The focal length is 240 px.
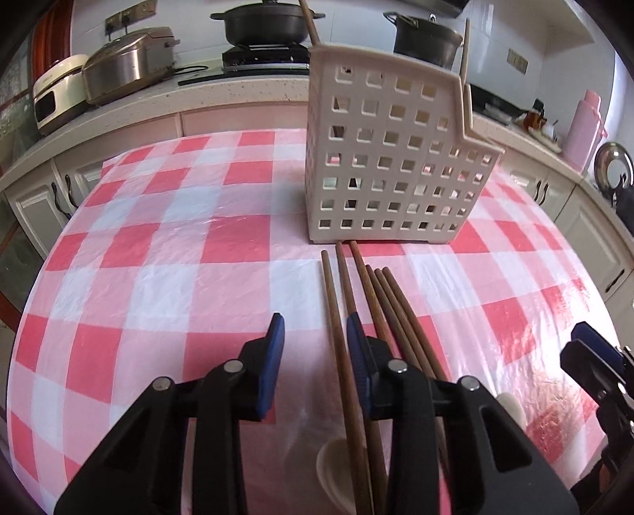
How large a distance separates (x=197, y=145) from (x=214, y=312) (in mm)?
307

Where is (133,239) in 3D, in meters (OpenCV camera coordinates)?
(-0.175, -0.021, 0.187)

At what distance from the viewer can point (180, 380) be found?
11.7cm

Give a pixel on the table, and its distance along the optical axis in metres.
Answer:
[158,277], 0.163 metres

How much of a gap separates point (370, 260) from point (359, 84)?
129mm

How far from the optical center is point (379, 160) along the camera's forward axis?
0.469 feet

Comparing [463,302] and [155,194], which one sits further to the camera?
[155,194]

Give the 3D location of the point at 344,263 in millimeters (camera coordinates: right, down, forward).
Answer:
(21, 2, 184)

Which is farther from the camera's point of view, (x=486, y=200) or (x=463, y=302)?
(x=486, y=200)

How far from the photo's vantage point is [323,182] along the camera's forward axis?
15.3 cm

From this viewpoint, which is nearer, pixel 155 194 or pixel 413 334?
pixel 413 334

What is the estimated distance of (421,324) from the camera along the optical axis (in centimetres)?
15.7

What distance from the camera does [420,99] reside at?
0.109m

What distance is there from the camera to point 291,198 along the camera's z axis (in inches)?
9.42

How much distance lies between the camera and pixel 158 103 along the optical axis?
0.278 meters

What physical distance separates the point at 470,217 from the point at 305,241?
0.682 ft

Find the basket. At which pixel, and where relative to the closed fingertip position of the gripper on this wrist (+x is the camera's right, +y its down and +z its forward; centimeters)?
(392, 159), offset (4.9, -10.0, 1.2)

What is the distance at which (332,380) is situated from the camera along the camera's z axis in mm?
129

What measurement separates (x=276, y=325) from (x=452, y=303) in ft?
0.455
